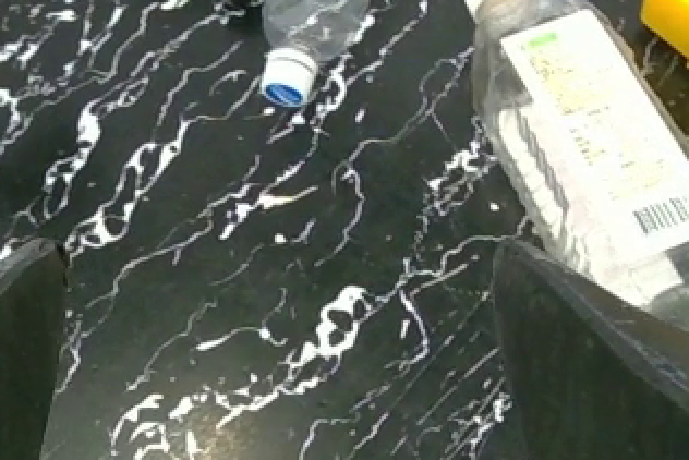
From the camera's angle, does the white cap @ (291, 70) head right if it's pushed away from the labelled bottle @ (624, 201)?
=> no
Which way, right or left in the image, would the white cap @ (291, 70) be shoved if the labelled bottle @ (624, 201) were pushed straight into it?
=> left
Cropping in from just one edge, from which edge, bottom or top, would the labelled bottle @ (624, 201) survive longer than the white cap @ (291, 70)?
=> top
